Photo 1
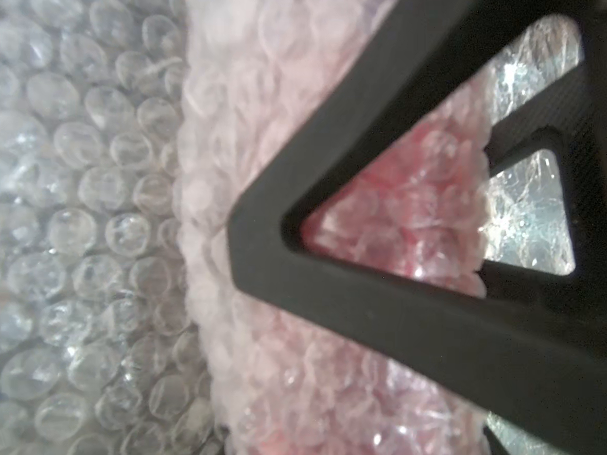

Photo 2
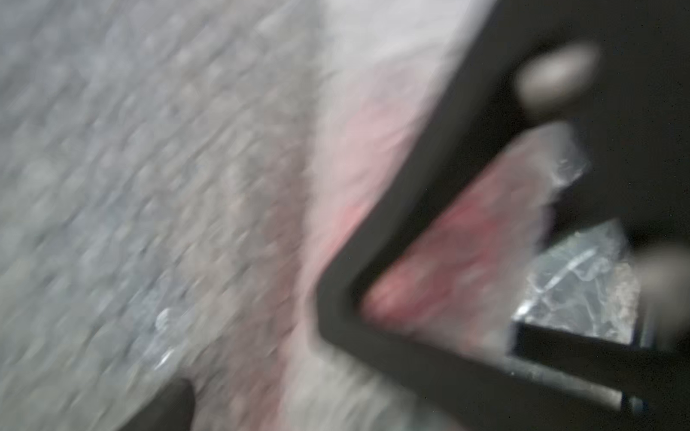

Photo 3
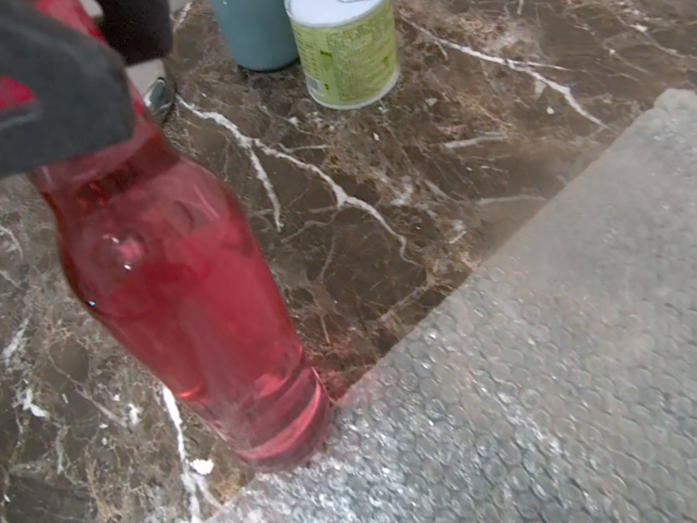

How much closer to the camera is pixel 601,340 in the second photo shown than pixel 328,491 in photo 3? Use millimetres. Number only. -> 131
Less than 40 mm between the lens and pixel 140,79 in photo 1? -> no
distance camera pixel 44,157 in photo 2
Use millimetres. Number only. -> 86
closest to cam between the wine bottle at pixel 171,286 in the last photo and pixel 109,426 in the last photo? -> wine bottle at pixel 171,286 in the last photo
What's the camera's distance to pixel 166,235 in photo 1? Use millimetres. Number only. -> 98
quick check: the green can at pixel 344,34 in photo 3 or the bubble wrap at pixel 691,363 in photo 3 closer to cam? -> bubble wrap
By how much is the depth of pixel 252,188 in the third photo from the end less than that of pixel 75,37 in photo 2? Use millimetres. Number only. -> 23
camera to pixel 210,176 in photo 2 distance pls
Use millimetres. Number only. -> 103
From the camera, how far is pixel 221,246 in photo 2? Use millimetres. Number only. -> 103
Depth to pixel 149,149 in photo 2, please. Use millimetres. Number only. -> 96
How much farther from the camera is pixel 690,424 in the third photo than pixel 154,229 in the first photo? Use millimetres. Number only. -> 102
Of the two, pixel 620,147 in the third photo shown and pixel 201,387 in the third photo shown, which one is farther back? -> pixel 620,147 in the third photo shown
